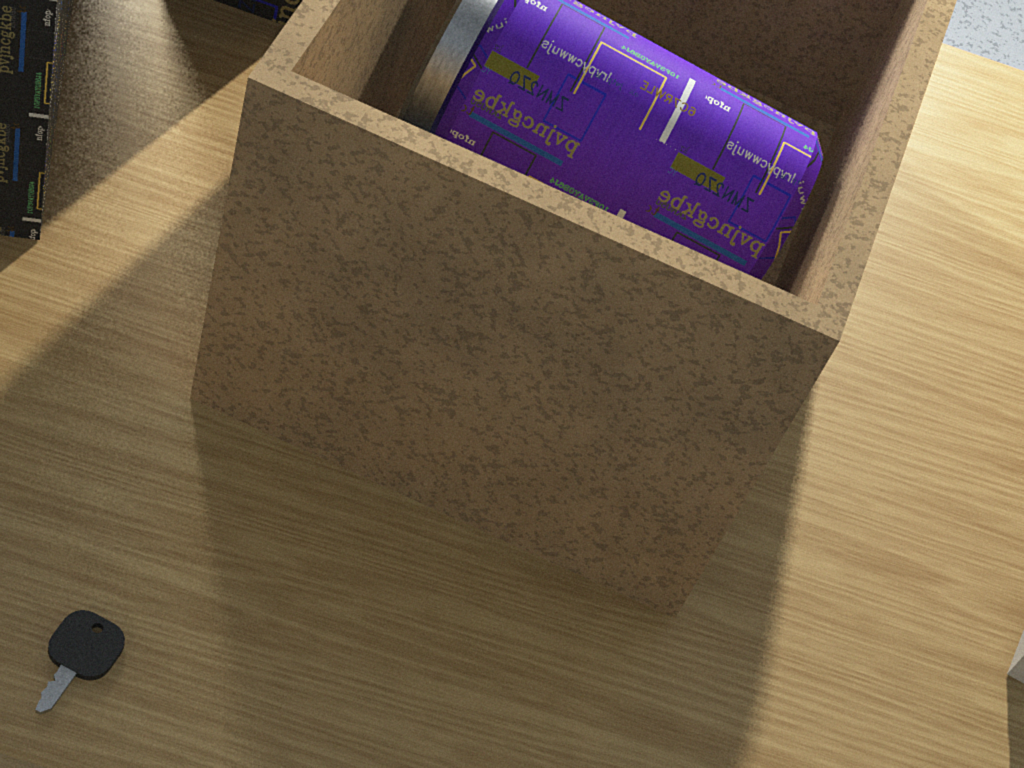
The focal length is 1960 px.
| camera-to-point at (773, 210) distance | 0.708 meters |
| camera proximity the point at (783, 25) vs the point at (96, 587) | The point at (96, 587) |
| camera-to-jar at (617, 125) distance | 0.705 meters |
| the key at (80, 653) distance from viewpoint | 0.662 meters |
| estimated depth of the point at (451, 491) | 0.724 meters |
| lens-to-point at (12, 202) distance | 0.748 meters |
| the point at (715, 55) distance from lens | 0.908 meters |
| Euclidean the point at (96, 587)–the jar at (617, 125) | 0.246 meters |
